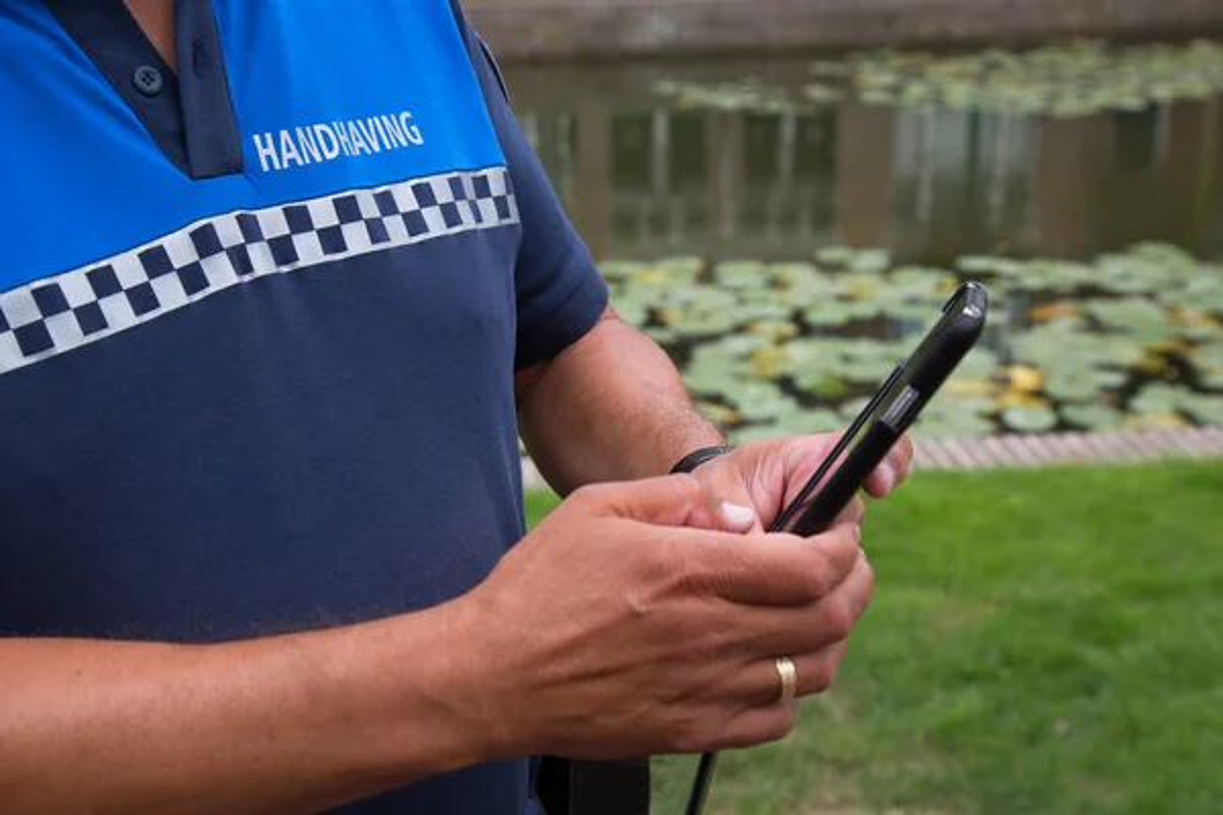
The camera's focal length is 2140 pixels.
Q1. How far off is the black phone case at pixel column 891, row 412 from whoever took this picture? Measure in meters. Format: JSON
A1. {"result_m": 0.666}

